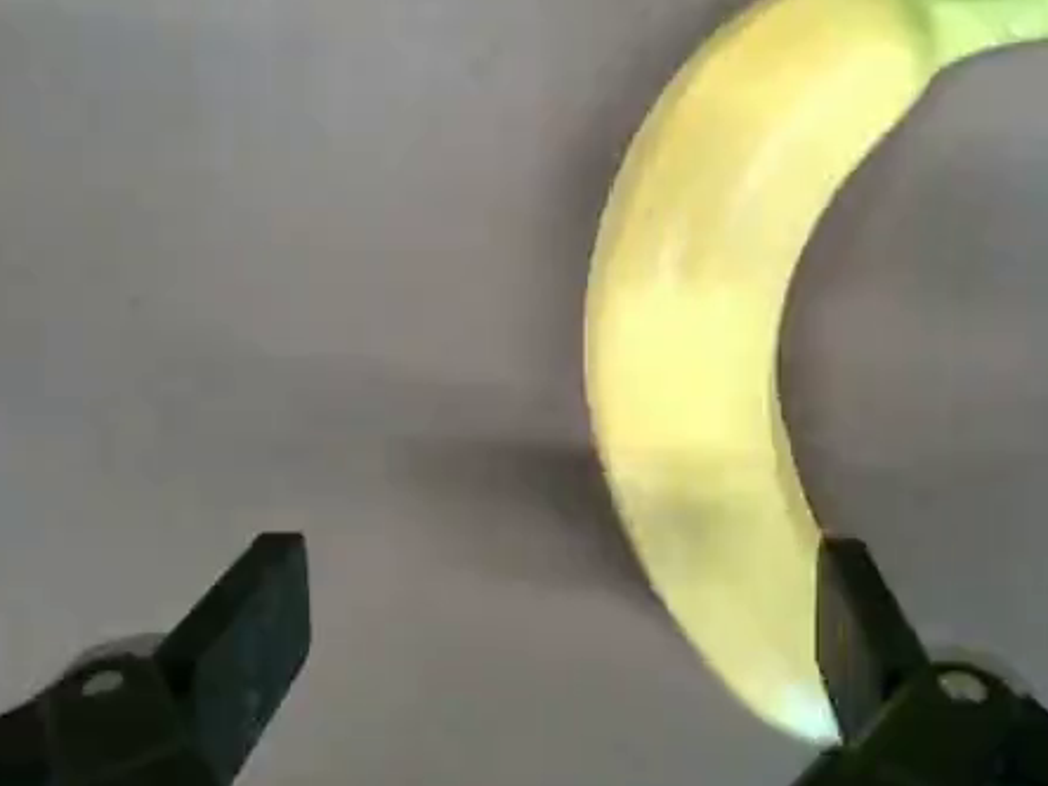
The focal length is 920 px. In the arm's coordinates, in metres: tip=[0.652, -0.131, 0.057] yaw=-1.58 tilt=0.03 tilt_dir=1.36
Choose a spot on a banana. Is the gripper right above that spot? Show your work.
Banana: at (739, 364)
Where the gripper would land: (590, 447)
Error right in the image ~ 0.032 m
Error up in the image ~ 0.027 m
Image right, in the arm's axes = (cos(yaw), sin(yaw)) = (cos(-1.58), sin(-1.58)) = (-0.009, -1.000)
Image up, in the arm's axes = (-sin(yaw), cos(yaw)) = (1.000, -0.009)
Move = error right * image right + error up * image up = 0.032 * (-0.009, -1.000) + 0.027 * (1.000, -0.009) = (0.027, -0.032) m
Goal = tip + move = (0.652, -0.131) + (0.027, -0.032) = (0.679, -0.163) m
Distance to move = sqrt(0.027**2 + (-0.032)**2) = 0.042 m
Lined up (within 0.02 m)? 0.042 >= 0.02, so no
